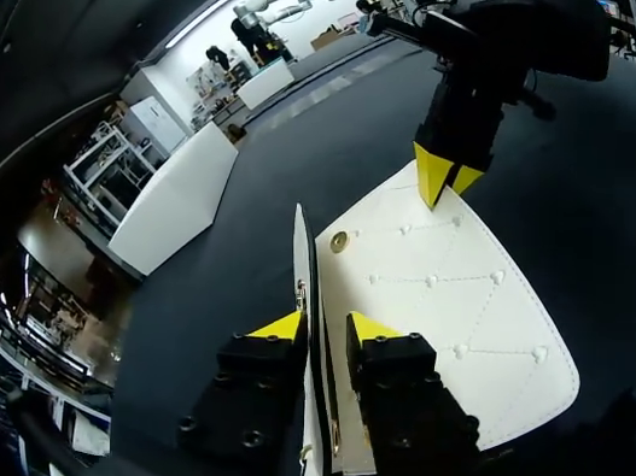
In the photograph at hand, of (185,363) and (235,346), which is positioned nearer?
(235,346)

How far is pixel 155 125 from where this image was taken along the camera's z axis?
3936mm

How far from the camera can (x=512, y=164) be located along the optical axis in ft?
0.66

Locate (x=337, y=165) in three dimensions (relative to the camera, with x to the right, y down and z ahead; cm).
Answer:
(3.0, -11.2, 38.4)

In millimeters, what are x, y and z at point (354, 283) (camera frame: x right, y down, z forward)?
(25, 32, 174)

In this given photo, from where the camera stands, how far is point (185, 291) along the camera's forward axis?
413 millimetres

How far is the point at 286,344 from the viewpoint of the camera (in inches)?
3.40

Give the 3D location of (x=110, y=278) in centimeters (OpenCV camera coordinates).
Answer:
(-329.9, 70.3, 303.1)

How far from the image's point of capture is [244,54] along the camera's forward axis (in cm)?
423.7

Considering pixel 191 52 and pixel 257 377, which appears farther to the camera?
pixel 191 52

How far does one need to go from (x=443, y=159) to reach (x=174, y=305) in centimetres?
46.8

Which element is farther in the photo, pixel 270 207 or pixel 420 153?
pixel 270 207

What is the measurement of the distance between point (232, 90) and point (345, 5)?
120.61 inches

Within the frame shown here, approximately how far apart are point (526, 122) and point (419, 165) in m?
0.22

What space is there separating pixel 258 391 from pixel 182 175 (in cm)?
52.4

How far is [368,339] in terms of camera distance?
0.09 metres

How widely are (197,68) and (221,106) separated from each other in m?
1.16

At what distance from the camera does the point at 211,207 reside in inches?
20.99

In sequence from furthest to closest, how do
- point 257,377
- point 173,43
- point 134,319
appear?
point 173,43 > point 134,319 > point 257,377

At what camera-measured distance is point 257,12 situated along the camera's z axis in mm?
1088

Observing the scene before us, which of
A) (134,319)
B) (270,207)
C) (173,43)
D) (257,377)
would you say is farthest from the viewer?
(173,43)

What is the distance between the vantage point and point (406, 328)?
13.3 cm

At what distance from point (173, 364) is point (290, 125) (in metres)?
0.64
